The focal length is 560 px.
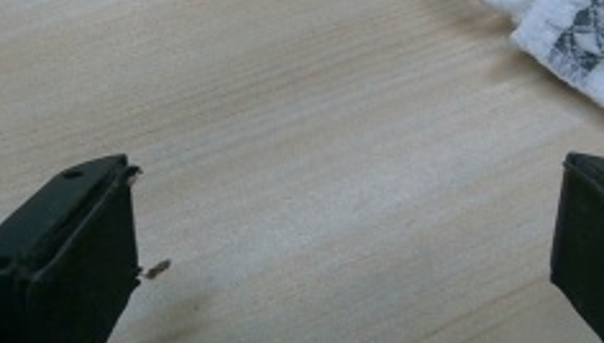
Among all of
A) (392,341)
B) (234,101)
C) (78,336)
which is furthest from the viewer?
(234,101)

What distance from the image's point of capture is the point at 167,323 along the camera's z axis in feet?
0.374

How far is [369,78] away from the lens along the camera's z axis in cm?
14.0

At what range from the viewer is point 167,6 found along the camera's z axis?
0.147 metres

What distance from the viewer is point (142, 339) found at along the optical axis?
11.3 cm

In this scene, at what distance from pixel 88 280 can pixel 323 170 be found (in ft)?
0.212

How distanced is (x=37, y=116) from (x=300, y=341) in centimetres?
8.1

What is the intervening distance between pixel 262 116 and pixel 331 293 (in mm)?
45

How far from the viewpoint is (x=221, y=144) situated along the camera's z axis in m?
0.131

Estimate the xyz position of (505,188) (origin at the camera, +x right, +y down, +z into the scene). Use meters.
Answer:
(0.047, 0.004, 0.129)

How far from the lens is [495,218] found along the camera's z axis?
12.6 centimetres

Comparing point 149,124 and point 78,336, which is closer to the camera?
point 78,336

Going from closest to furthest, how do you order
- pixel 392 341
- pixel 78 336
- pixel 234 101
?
pixel 78 336 < pixel 392 341 < pixel 234 101

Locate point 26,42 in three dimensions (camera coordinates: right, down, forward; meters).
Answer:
(-0.071, -0.033, 0.141)

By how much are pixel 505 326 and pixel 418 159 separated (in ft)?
0.133

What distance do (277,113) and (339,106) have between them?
0.015 metres

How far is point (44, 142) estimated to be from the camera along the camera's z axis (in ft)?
0.424

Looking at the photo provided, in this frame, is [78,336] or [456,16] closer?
[78,336]

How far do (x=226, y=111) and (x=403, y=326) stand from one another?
0.208 ft

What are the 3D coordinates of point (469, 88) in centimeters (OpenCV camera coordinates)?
(4.3, -2.1, 14.0)

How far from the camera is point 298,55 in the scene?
142mm

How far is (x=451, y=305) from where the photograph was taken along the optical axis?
0.118 metres

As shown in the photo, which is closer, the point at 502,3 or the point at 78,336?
the point at 78,336
